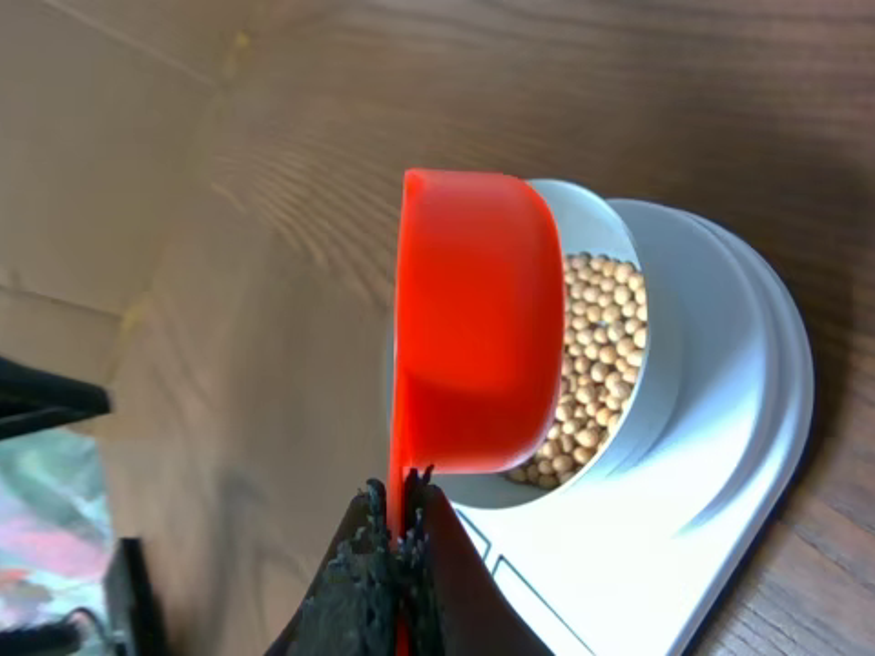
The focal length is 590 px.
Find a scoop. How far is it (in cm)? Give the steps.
Location: (482, 276)
Endpoints: (473, 472), (485, 173)
Apparent size = sqrt((485 - 473)^2 + (472 - 173)^2) = 299 px
Physical size: about 5.5 cm
Distance = focal length * physical size / apparent size = 590 * 5.5 / 299 = 10.9 cm
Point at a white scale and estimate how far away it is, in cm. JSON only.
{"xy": [611, 562], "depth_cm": 21.7}
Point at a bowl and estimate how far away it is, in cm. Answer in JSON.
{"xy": [578, 212], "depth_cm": 20.5}
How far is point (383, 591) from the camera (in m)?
0.065
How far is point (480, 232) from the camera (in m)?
0.103
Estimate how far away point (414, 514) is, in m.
0.084
